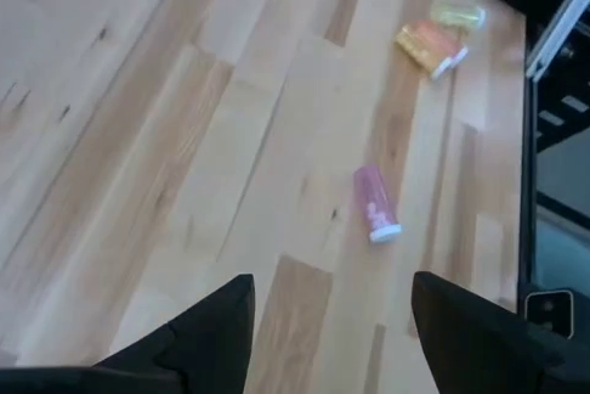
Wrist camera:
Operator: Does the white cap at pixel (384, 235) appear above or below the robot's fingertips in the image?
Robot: above
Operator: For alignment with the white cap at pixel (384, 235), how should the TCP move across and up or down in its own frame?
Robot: 59 millimeters right and 63 millimeters down
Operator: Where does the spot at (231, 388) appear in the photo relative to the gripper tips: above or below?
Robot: below
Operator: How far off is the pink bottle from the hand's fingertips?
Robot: 254 millimeters
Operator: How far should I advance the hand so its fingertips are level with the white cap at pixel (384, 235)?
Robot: 200 millimeters
